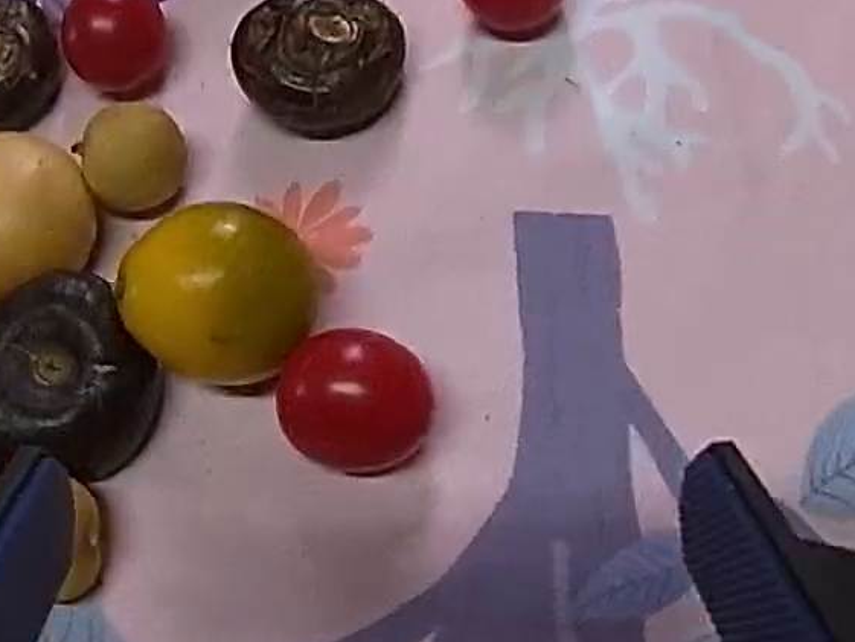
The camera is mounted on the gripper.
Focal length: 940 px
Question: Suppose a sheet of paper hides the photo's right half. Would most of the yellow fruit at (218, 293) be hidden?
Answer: no

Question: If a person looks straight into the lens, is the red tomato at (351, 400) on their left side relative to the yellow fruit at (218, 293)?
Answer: yes

